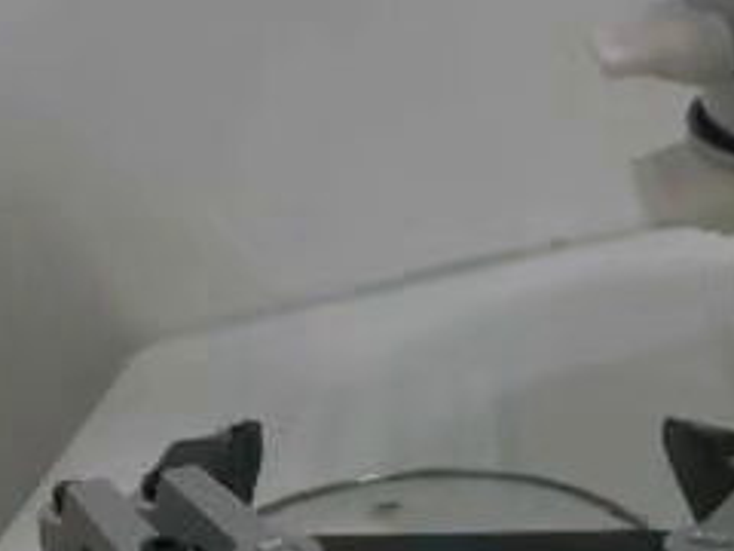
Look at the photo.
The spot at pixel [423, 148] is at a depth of 73 cm.
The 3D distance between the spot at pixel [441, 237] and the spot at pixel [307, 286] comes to 11 cm.
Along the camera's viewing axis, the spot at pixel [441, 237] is 75 cm out.
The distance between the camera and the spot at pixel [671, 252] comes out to 68 cm.
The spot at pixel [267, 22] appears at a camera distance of 71 cm.
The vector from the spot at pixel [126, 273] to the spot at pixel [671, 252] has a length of 41 cm.
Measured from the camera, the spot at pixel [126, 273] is 78 cm away.
